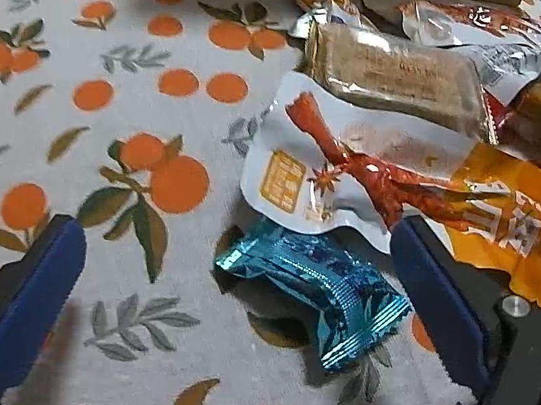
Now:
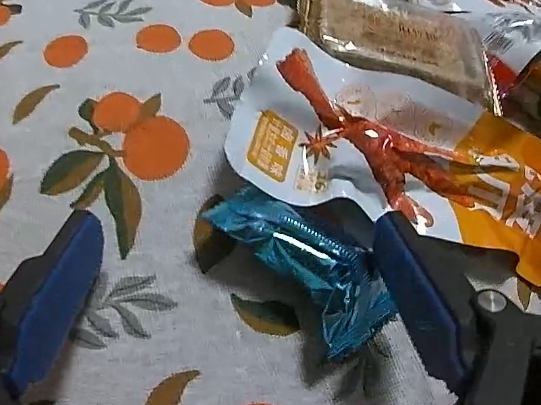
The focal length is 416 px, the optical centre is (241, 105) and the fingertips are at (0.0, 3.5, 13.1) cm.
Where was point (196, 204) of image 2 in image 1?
[216, 234]
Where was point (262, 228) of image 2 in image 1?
[273, 254]
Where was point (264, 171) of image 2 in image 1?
[276, 204]
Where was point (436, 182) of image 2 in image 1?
[432, 209]
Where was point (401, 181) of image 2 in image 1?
[399, 210]
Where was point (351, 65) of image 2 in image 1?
[354, 104]
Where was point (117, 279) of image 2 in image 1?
[146, 300]
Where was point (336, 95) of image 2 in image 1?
[340, 133]
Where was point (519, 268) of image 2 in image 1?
[512, 285]
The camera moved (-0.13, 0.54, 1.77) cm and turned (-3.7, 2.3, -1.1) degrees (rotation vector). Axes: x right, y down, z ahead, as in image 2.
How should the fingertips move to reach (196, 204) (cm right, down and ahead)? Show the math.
Same point in image 1: (216, 234)
Lens distortion: small
With the camera's turn undone = (216, 234) rotated by (3.7, -2.3, 1.1) degrees = (198, 205)
Shift in x = 198 - 196 = 2 px, too small to triangulate
Estimated depth ≈ 13.4 cm
Right of the camera = (x - centre x) * depth / focal length = (196 - 241) * 13.4 / 416 = -1.4 cm
Down from the camera = (y - centre y) * depth / focal length = (204 - 105) * 13.4 / 416 = 3.2 cm
Offset = (right, down, depth) - fingertips = (-1.4, 3.2, 13.4) - (0.0, 3.5, 13.1) = (-1.4, -0.3, 0.3) cm
Would the fingertips close on that exact spot? yes
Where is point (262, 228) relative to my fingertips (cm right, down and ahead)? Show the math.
Same point in image 1: (273, 254)
Lens distortion: small
With the camera's turn undone = (273, 254) rotated by (3.7, -2.3, 1.1) degrees = (253, 224)
Shift in x = 253 - 262 = -9 px, too small to triangulate
Estimated depth ≈ 11.3 cm
Right of the camera ≈ 0.6 cm
Down from the camera ≈ 3.5 cm
Offset = (right, down, depth) - fingertips = (0.6, 3.5, 11.3) - (0.0, 3.5, 13.1) = (0.6, 0.0, -1.8) cm
Would the fingertips close on that exact spot? yes
